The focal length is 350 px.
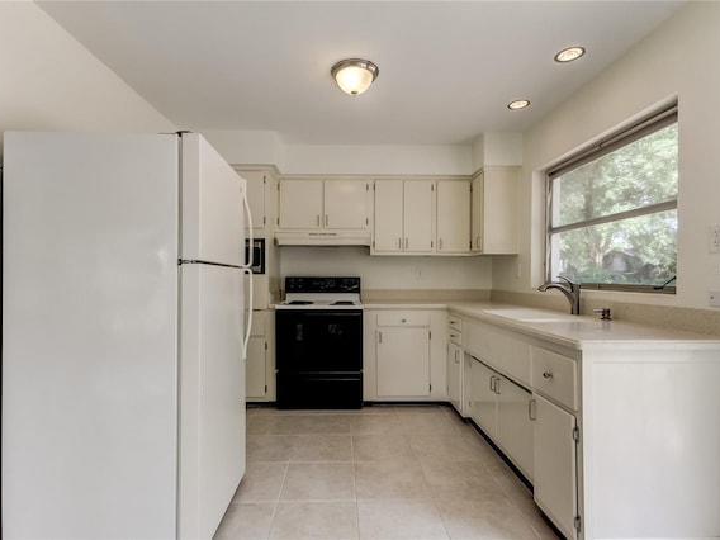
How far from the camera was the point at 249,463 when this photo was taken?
2.14 meters

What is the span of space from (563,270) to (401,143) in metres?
1.74

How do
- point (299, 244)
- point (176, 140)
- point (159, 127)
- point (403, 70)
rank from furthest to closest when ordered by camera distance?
1. point (299, 244)
2. point (159, 127)
3. point (403, 70)
4. point (176, 140)

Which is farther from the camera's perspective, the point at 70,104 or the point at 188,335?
the point at 70,104

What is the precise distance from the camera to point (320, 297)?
3437mm

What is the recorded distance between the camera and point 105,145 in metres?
1.24

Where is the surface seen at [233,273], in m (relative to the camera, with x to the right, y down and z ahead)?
(-0.63, 0.02, 1.72)

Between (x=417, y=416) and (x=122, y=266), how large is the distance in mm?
2456

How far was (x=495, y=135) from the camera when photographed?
3035 millimetres

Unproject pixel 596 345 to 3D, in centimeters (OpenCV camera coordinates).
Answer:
(89, 29, 135)

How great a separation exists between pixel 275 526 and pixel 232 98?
2.52 meters

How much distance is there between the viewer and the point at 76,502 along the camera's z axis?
1231 mm

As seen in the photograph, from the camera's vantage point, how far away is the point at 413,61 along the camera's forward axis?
1.96 metres

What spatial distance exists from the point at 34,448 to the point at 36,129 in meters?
1.33

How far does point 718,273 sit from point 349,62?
194 centimetres

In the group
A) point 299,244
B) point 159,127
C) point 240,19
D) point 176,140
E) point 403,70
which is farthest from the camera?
point 299,244

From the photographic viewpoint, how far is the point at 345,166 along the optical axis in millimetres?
3263

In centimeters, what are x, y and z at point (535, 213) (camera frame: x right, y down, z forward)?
(143, -46, 291)

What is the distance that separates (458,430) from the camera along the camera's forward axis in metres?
2.64

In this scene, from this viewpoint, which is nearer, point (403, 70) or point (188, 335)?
point (188, 335)

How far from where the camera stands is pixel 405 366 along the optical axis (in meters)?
3.13

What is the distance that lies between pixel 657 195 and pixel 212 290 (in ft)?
7.32

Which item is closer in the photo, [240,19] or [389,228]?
[240,19]
